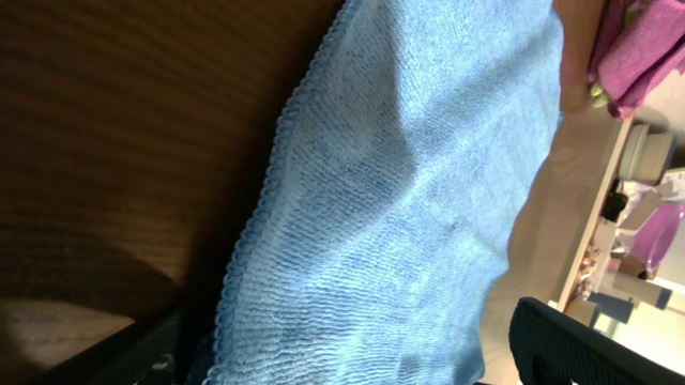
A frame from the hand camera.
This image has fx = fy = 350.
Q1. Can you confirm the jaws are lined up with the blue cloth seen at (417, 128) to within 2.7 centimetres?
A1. no

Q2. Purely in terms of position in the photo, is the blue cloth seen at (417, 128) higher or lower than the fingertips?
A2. higher

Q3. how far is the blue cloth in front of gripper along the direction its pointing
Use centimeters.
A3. roughly 7.6 centimetres

